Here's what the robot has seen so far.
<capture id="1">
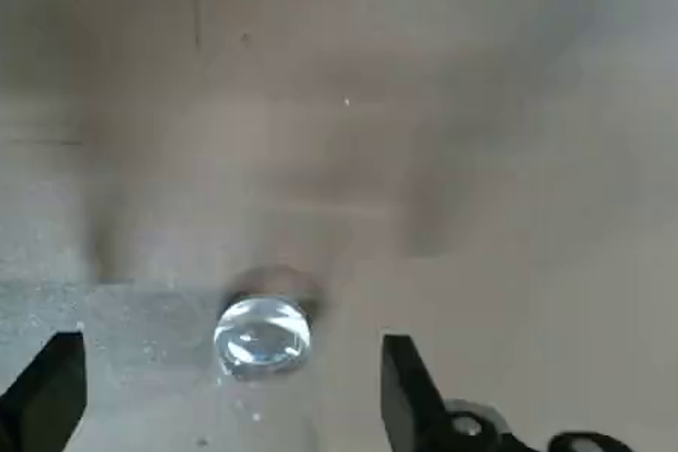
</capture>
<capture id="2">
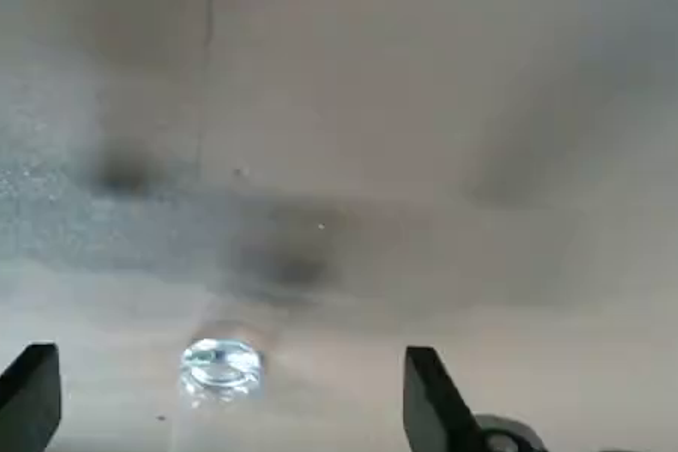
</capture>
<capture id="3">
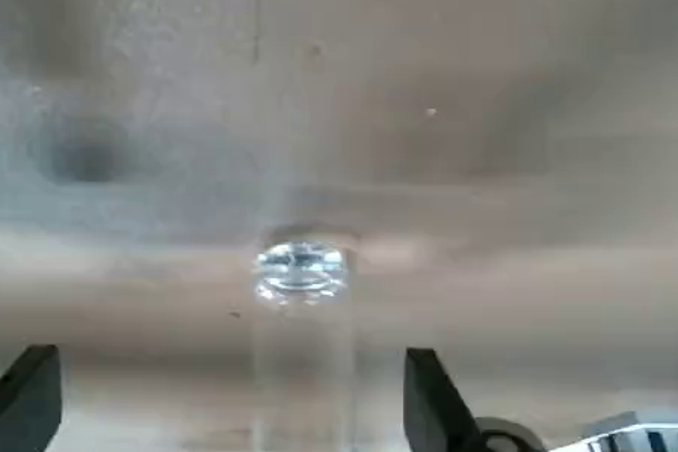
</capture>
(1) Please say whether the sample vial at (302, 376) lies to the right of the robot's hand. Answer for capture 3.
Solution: yep
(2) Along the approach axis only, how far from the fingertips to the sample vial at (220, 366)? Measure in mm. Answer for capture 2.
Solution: 41 mm
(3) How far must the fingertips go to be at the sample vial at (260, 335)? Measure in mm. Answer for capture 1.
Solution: 14 mm
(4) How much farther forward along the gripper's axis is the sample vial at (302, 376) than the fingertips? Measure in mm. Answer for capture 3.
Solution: 24 mm
